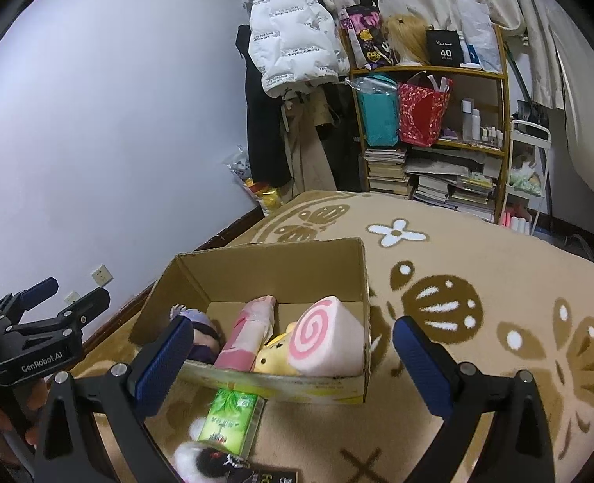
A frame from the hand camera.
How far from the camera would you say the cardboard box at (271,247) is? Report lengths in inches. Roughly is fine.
~10 inches
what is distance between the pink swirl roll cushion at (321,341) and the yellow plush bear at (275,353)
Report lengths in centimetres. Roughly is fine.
~7 centimetres
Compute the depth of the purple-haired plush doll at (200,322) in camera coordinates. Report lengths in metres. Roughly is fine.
~0.27 metres
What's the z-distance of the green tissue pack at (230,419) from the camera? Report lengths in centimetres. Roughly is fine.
~19 centimetres
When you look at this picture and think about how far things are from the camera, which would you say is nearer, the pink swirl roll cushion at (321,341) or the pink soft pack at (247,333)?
the pink swirl roll cushion
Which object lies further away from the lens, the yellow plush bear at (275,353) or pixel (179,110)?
pixel (179,110)
